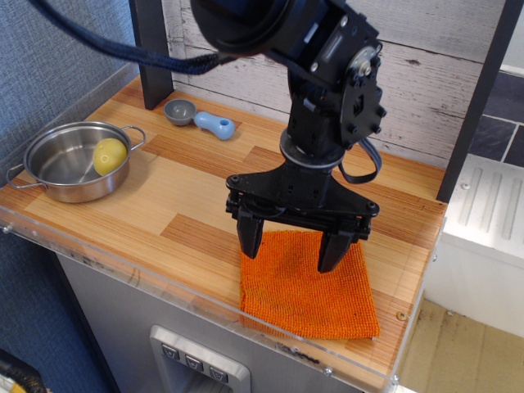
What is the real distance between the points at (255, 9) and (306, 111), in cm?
10.6
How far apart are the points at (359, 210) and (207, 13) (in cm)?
17.9
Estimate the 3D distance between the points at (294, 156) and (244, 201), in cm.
6.4
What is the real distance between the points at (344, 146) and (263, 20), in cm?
11.5
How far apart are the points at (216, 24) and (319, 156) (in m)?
0.120
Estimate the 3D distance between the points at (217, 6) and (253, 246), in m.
0.216
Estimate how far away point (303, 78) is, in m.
0.286
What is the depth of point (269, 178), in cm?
33.9
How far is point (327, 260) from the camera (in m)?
0.357
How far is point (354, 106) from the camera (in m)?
0.259
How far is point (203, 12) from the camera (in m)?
0.189
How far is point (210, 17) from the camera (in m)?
0.187
